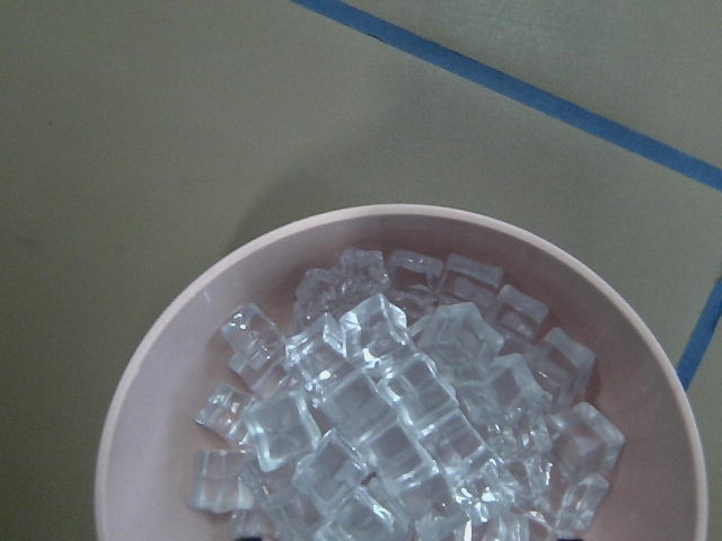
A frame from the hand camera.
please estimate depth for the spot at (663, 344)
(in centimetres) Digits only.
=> 26.5
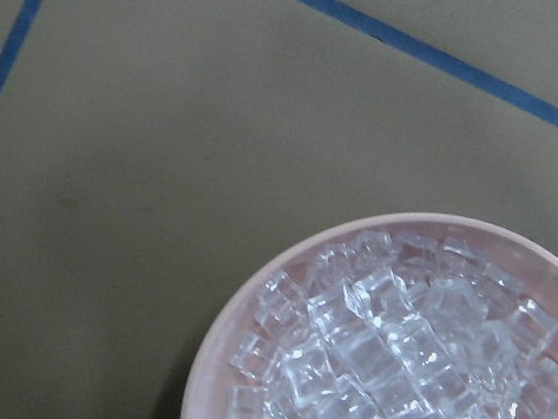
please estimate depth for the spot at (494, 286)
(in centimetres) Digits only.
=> 27.8
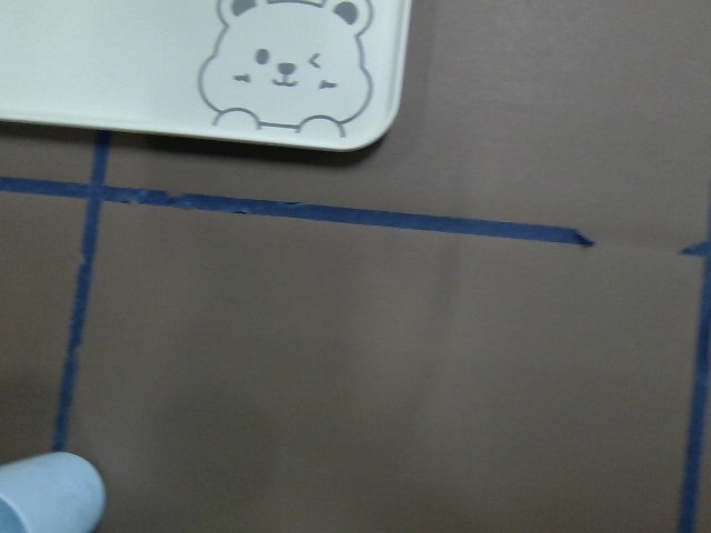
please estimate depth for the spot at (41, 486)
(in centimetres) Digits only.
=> 28.6
